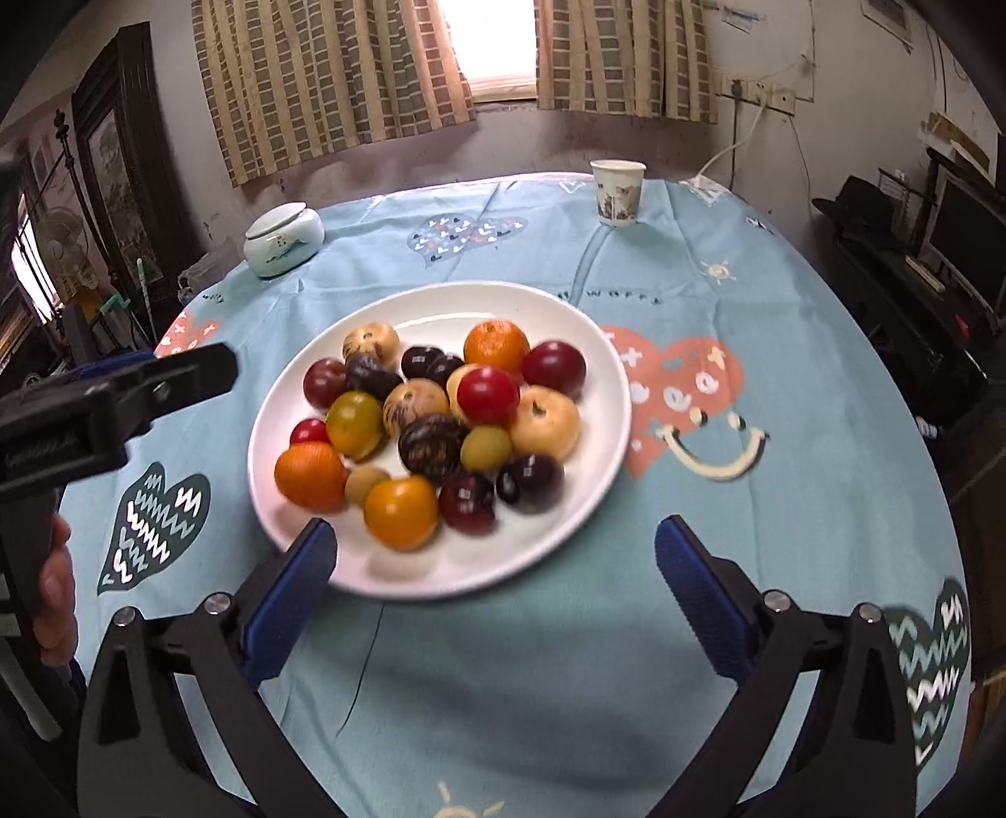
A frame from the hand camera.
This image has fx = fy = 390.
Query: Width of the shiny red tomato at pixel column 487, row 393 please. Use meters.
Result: 0.033 m
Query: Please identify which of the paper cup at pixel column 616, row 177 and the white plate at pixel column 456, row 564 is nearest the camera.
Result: Closer: the white plate
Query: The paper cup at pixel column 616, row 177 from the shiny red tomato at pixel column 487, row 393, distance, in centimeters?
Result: Around 37.4 cm.
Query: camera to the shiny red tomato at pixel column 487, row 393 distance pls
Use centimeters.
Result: The camera is 20.1 cm from the shiny red tomato at pixel column 487, row 393.
